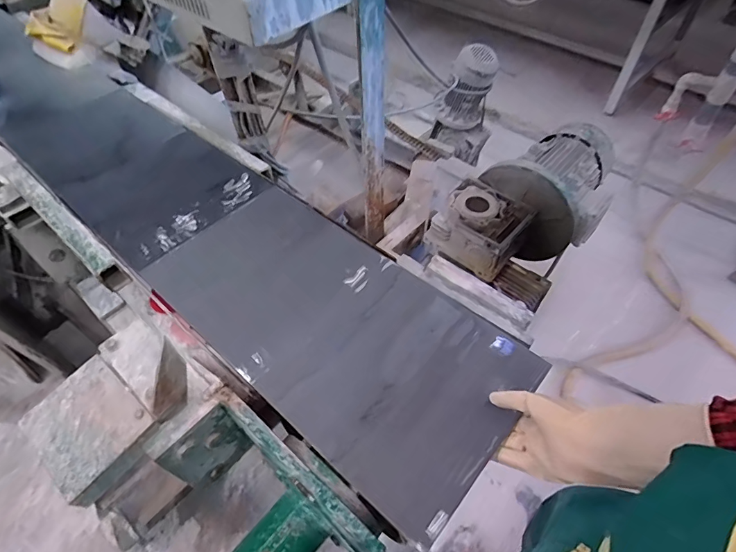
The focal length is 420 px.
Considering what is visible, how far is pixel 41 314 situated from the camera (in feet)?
4.912

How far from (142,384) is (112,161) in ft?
1.625

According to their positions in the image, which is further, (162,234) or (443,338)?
(162,234)

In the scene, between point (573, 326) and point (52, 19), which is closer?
point (52, 19)

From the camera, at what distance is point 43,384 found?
1.419 meters

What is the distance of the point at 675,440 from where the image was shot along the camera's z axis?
15.01 inches

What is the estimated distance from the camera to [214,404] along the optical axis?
632mm

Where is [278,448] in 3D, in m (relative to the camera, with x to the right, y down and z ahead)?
(-0.125, 0.241, 0.590)

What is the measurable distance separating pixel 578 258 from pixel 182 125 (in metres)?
1.506

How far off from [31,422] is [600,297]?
1903 millimetres

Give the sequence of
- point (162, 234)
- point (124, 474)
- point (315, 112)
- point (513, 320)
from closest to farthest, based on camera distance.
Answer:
point (513, 320) → point (162, 234) → point (124, 474) → point (315, 112)

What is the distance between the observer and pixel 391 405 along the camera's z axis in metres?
0.567

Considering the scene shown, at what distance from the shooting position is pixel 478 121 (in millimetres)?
1749

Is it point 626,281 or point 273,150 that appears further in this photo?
point 273,150

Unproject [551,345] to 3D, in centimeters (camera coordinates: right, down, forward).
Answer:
(77.1, 28.8, 176.9)

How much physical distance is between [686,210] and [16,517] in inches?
113.88

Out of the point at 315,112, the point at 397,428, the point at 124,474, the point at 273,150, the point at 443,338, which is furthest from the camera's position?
the point at 273,150

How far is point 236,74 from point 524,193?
2.019 ft

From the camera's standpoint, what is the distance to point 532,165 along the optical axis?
691mm

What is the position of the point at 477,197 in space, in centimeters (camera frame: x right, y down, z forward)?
(18.9, -13.6, 72.8)

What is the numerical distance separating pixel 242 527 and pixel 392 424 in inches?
34.41

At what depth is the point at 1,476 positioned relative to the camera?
123.5 cm

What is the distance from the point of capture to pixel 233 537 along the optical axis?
1.148m
